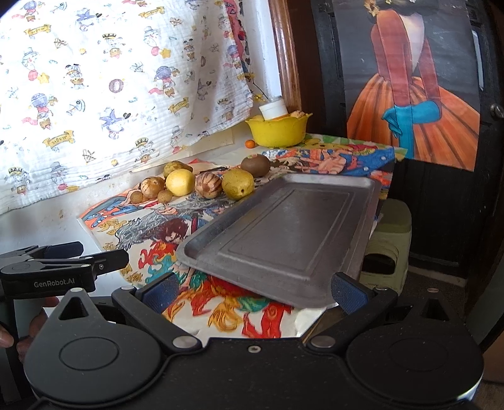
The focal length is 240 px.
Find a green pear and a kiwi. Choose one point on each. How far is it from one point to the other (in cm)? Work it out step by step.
Green pear: at (237, 184), depth ≈ 38.7 cm
Kiwi: at (255, 165), depth ≈ 48.9 cm
Offset across the image ≈ 6.3 cm
Depth offset = 48.9 - 38.7 = 10.2 cm
Total distance = √(offset across the image² + depth offset²) = √(6.3² + 10.2²) = 12.0 cm
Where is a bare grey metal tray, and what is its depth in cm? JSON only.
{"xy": [283, 233], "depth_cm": 30.0}
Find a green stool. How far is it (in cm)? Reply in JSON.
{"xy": [389, 243], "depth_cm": 75.4}
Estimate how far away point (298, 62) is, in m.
0.727
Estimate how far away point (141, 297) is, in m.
0.086
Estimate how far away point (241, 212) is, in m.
0.362
